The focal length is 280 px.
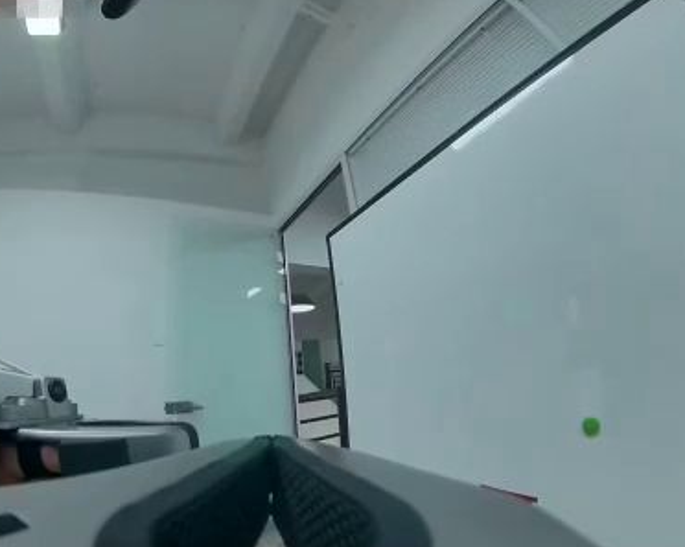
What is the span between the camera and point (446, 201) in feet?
2.216

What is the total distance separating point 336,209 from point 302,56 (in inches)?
50.62

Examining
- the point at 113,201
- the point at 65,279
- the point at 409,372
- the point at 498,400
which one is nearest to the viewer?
the point at 498,400

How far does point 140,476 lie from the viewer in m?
0.049

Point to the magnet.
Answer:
(592, 428)

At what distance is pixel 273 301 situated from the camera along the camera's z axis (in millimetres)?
2030

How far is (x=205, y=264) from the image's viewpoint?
180.5cm

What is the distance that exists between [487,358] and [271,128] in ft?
8.675

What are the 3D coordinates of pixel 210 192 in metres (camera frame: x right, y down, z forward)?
(-1.072, -0.707, 2.115)

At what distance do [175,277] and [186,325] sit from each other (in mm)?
347

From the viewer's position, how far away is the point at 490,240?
22.99 inches

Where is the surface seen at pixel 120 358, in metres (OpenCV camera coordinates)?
(-1.357, 0.523, 1.313)

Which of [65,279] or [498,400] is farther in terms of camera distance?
[65,279]

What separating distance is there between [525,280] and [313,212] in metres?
1.763

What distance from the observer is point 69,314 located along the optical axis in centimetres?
119.4

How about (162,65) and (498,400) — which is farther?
(162,65)

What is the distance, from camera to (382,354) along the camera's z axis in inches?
31.63

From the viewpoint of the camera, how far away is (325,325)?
7.768 feet
